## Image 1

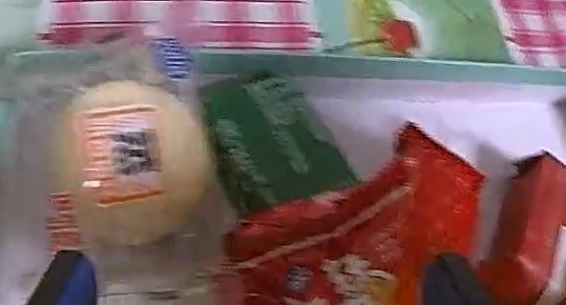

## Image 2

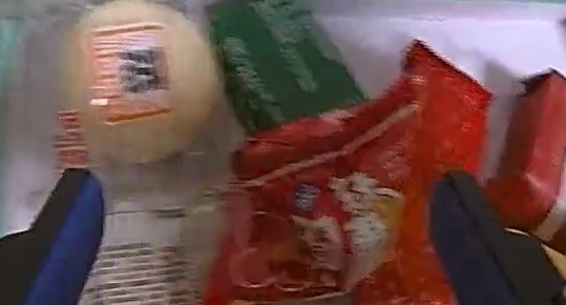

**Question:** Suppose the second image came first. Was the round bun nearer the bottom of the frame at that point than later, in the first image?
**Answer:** no

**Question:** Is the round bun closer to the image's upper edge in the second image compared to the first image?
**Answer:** yes

